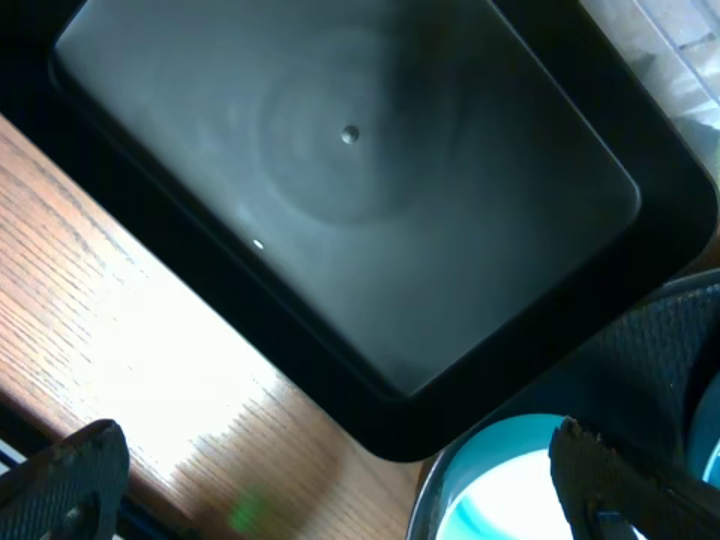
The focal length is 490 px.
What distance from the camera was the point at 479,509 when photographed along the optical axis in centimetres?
24.2

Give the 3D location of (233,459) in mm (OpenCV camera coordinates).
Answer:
(-75, 112, 284)

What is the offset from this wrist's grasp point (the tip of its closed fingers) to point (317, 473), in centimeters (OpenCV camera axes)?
(-2.1, 8.6, 19.1)

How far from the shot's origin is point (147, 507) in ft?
0.96

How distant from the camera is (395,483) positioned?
0.29 m

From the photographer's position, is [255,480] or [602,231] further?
[255,480]

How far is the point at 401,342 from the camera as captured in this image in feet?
0.86

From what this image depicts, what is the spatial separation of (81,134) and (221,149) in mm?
66

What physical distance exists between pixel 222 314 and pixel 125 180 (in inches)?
3.14

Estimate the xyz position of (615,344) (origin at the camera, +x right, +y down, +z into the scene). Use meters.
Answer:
(0.133, 0.039, 0.258)

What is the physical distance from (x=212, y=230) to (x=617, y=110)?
194mm

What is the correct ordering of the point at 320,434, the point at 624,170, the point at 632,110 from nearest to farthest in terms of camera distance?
the point at 632,110
the point at 624,170
the point at 320,434

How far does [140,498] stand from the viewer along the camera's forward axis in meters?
0.29

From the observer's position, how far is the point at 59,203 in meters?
0.24

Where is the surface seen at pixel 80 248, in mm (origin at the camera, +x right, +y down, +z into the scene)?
(-145, -11, 246)

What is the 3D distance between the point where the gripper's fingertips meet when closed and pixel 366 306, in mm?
161

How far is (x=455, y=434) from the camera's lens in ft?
0.77

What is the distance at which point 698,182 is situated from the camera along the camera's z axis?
0.670ft

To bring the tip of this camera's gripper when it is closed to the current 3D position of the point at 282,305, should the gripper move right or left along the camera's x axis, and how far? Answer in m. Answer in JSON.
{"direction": "left", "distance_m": 0.036}

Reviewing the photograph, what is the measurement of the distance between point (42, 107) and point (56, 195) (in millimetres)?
44

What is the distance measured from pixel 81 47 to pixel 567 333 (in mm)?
263

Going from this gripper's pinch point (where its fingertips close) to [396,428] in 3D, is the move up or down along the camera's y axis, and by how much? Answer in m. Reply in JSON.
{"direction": "down", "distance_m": 0.049}

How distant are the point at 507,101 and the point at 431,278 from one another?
91mm

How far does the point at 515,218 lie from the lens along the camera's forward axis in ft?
0.79

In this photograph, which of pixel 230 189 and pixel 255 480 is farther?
pixel 255 480

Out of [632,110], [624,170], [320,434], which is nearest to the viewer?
[632,110]

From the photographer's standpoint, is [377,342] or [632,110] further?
[377,342]
